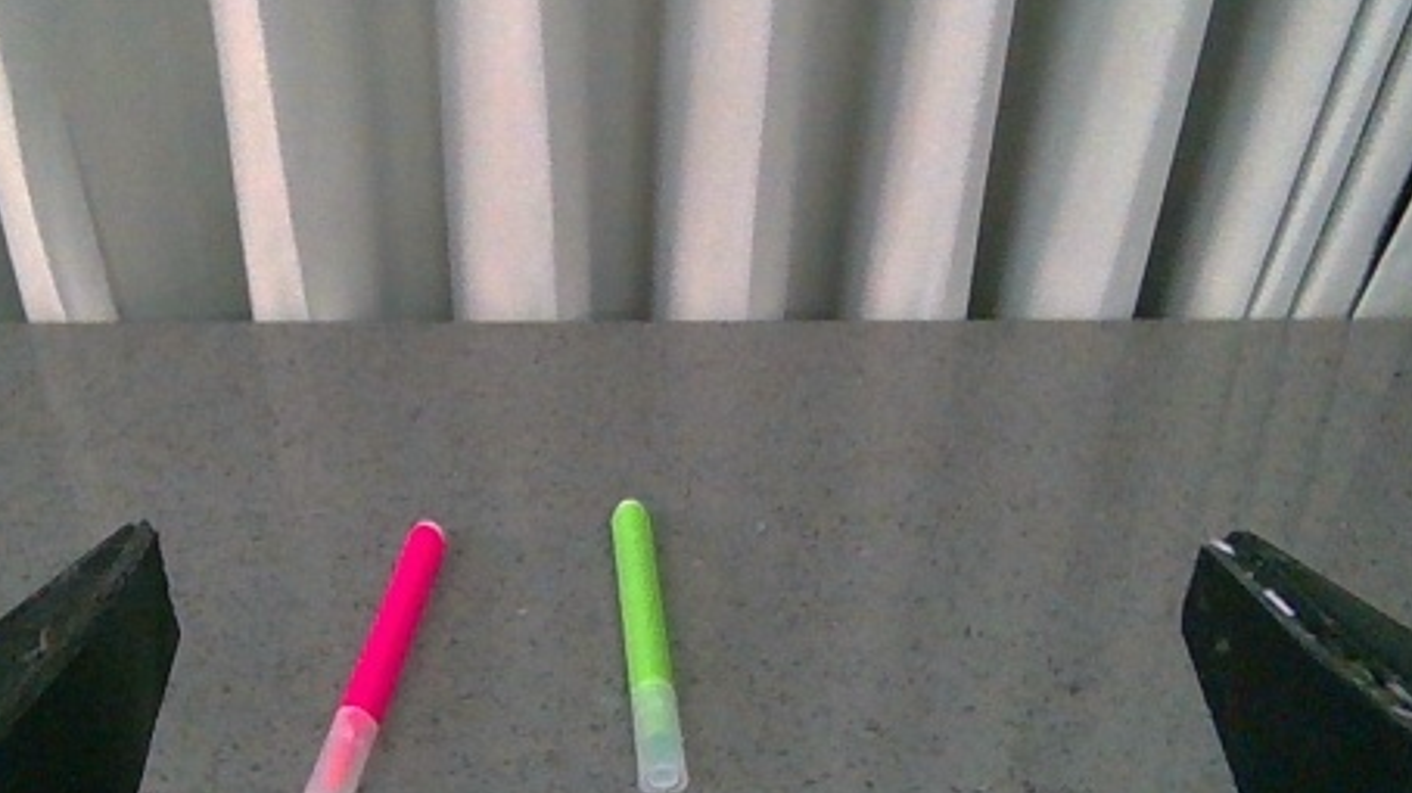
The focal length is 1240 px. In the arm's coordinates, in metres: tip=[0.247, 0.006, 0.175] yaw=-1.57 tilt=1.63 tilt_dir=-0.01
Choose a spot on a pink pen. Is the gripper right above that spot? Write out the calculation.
Pink pen: at (362, 707)
Spot straight below the gripper: below the picture
Gap right in the picture ≈ -0.080 m
Gap up in the picture ≈ 0.231 m
Picture right, in the arm's axes = (cos(yaw), sin(yaw)) = (cos(-1.57), sin(-1.57)) = (0.001, -1.000)
Picture up, in the arm's axes = (-sin(yaw), cos(yaw)) = (1.000, 0.001)
Move = gap right · picture right + gap up · picture up = -0.080 · (0.001, -1.000) + 0.231 · (1.000, 0.001) = (0.231, 0.080) m
Target = tip + move = (0.247, 0.006) + (0.231, 0.080) = (0.478, 0.086) m
Distance to move = √(0.231² + 0.080²) = 0.244 m
Lined up (within 0.02 m)? 0.244 ≥ 0.02, so no
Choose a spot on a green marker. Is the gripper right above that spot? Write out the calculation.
Green marker: at (648, 648)
Spot straight below the gripper: below the picture
Gap right in the picture ≈ 0.019 m
Gap up in the picture ≈ 0.258 m
Picture right, in the arm's axes = (cos(yaw), sin(yaw)) = (cos(-1.57), sin(-1.57)) = (0.001, -1.000)
Picture up, in the arm's axes = (-sin(yaw), cos(yaw)) = (1.000, 0.001)
Move = gap right · picture right + gap up · picture up = 0.019 · (0.001, -1.000) + 0.258 · (1.000, 0.001) = (0.258, -0.019) m
Target = tip + move = (0.247, 0.006) + (0.258, -0.019) = (0.505, -0.013) m
Distance to move = √(0.258² + (-0.019)²) = 0.259 m
Lined up (within 0.02 m)? 0.259 ≥ 0.02, so no
